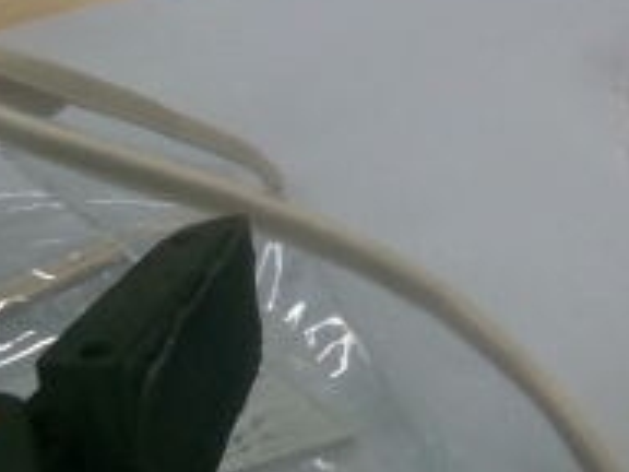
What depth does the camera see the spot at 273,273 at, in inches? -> Close to 13.4 in.
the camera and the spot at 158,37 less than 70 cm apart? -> Yes
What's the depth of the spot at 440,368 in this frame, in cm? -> Maybe 32.8 cm.
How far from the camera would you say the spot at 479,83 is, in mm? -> I'd estimate 388 mm.
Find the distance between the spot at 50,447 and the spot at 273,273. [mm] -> Looks like 270 mm.
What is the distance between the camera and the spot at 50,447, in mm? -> It's about 71 mm away.
